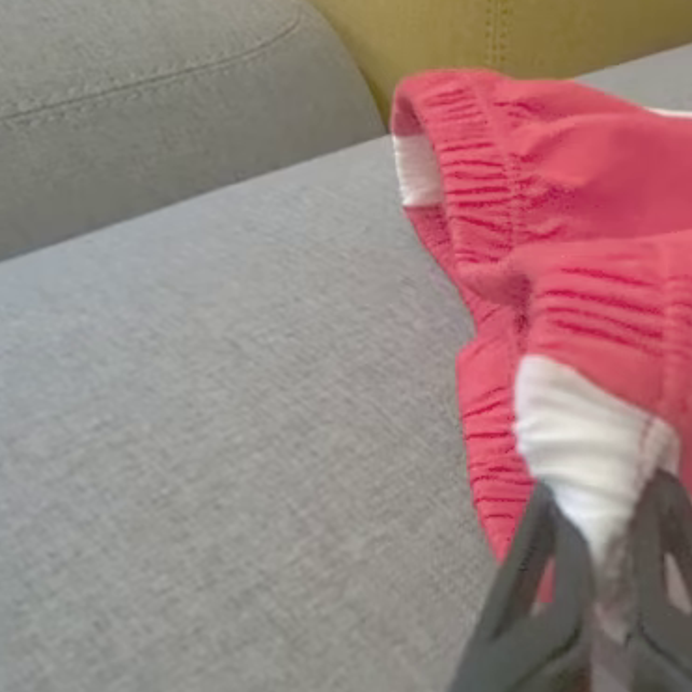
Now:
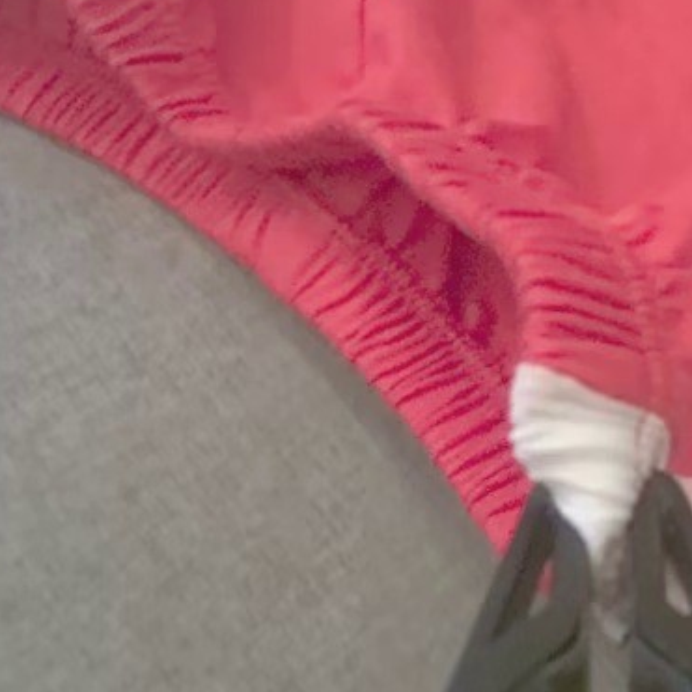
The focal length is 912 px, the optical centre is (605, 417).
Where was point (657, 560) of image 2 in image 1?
on the gripper
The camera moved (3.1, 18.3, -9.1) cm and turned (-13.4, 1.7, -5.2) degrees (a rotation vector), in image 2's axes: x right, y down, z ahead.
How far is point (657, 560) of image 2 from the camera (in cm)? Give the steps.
In image 1: it moves with the camera, so can't triangulate
Depth ≈ 9.0 cm
